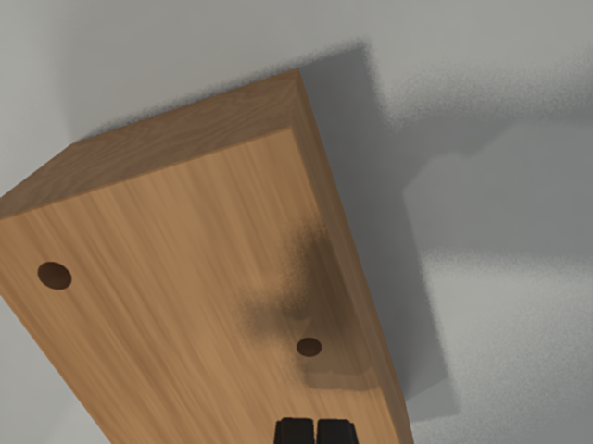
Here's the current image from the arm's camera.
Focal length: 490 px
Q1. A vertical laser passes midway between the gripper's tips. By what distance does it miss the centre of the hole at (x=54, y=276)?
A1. 8.0 cm

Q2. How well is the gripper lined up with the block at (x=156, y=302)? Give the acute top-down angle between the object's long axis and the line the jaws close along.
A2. 69 degrees

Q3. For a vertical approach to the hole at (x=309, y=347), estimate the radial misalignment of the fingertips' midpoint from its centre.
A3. 1.2 cm

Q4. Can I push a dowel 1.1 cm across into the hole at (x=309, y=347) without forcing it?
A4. nope

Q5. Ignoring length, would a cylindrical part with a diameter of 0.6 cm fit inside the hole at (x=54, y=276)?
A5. yep

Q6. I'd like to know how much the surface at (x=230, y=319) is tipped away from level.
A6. 0 degrees

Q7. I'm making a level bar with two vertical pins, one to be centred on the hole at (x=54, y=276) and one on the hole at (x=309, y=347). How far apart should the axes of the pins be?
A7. 7.4 cm

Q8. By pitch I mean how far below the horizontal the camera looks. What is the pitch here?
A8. 62 degrees

